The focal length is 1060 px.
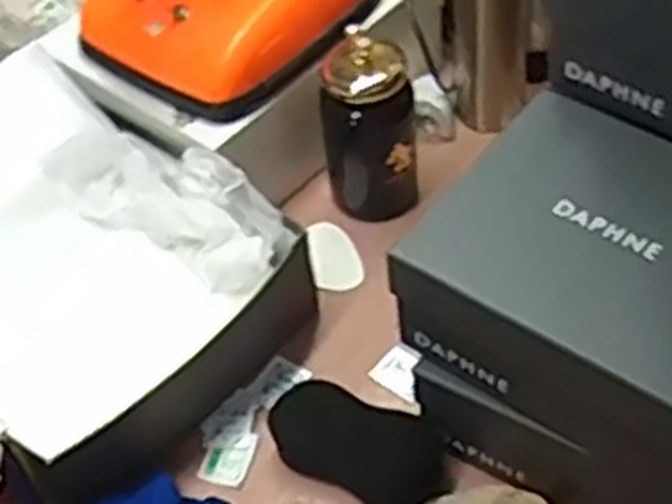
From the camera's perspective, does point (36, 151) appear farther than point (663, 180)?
Yes

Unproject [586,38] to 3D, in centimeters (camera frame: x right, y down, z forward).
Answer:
(16.1, -13.6, 68.1)

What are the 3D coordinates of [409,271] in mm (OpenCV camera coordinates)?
(45, 12, 645)

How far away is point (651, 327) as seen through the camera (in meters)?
0.590

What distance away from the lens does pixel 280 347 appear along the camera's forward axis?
833mm

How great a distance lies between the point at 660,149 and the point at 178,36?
1.280ft

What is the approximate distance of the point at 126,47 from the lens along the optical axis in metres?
0.884

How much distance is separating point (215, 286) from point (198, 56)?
181 mm

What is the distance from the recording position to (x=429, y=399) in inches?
28.64

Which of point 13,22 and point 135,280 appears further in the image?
point 13,22

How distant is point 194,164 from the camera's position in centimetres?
84.1

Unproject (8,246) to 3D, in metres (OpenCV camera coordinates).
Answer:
(-0.258, -0.003, 0.854)

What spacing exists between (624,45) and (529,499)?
0.306 metres

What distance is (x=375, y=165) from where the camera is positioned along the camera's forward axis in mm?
884

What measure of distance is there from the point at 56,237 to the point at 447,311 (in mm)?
365

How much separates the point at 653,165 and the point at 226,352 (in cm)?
34.6

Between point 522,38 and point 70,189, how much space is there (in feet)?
1.338

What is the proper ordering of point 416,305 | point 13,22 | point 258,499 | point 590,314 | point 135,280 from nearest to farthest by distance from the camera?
point 590,314
point 416,305
point 258,499
point 135,280
point 13,22

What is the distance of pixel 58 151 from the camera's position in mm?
874

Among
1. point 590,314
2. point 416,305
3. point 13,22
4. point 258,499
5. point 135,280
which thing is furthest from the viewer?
point 13,22

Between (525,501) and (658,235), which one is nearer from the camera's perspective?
(658,235)

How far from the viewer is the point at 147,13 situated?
868 millimetres

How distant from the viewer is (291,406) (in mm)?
772
